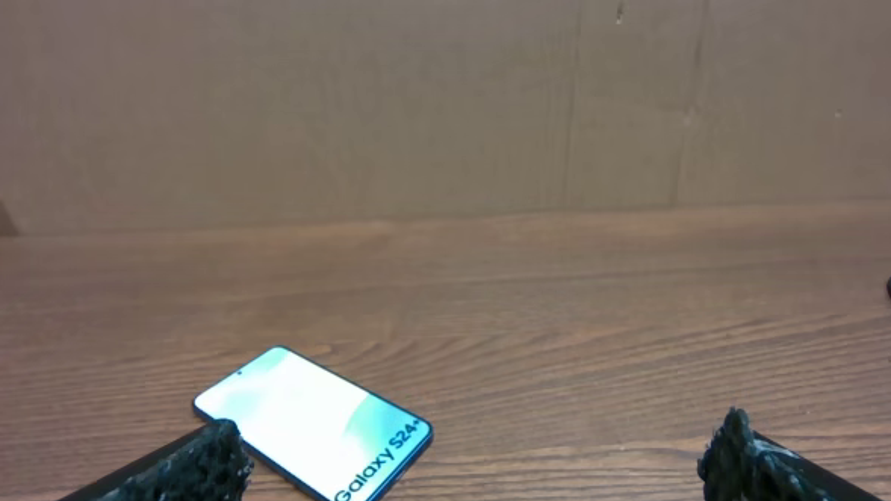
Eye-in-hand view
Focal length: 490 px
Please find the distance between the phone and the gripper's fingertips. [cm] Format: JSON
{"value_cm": 24.2}

